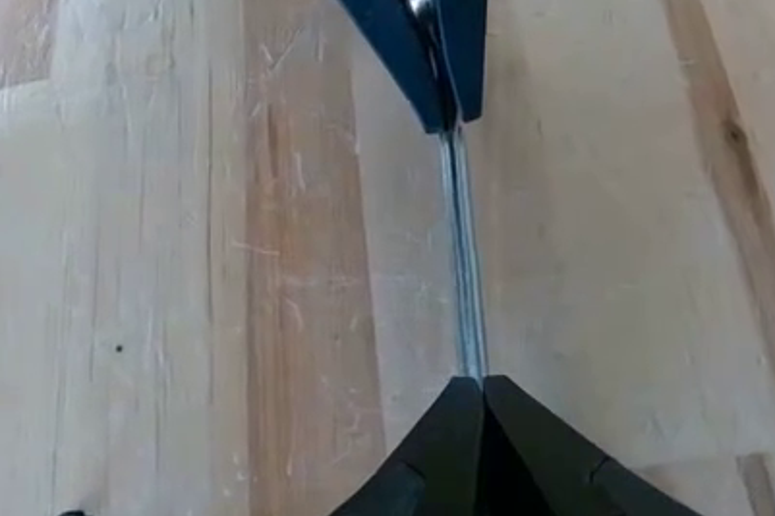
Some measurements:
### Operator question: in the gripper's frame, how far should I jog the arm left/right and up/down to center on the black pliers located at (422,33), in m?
left 0.011 m; up 0.061 m

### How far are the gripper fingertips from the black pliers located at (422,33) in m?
0.065 m

